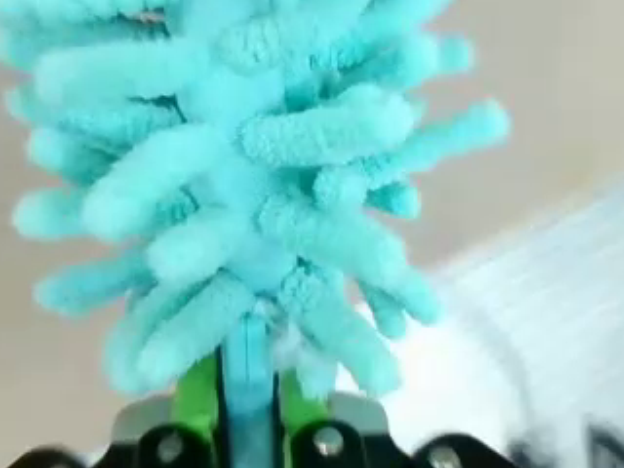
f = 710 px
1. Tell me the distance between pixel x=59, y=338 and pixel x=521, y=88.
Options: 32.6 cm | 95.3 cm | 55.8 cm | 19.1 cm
32.6 cm
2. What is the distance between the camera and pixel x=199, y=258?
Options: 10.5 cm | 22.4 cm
10.5 cm
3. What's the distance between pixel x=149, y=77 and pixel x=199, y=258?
2.8 cm.
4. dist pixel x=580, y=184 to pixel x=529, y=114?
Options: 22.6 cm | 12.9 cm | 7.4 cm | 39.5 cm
7.4 cm
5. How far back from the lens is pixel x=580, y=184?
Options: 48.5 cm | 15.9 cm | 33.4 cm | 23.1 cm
48.5 cm
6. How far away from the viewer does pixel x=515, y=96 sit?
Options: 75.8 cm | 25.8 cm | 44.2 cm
44.2 cm
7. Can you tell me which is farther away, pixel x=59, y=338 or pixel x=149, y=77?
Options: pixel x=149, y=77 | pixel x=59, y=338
pixel x=59, y=338
